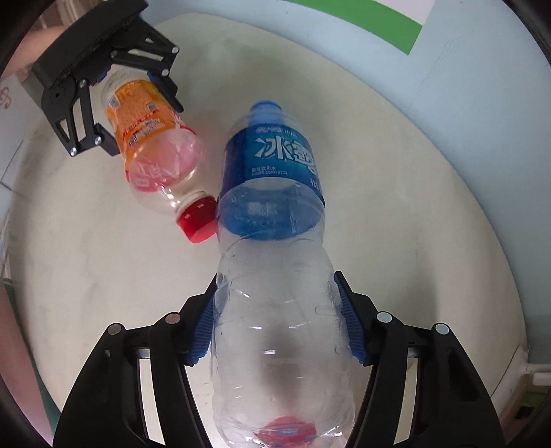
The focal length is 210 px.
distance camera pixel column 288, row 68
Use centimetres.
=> ~21.9 centimetres.
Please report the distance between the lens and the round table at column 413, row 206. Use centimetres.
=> ~16.9 centimetres.
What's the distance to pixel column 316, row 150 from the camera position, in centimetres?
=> ~18.1 centimetres.
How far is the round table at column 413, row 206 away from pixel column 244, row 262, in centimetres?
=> ~16.4 centimetres.
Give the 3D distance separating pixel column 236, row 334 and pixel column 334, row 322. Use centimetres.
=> ~4.1 centimetres.
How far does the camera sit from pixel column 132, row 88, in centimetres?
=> ~12.7 centimetres.
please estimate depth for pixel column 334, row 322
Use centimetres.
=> ~8.1 centimetres.
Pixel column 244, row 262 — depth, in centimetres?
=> ~9.4 centimetres.
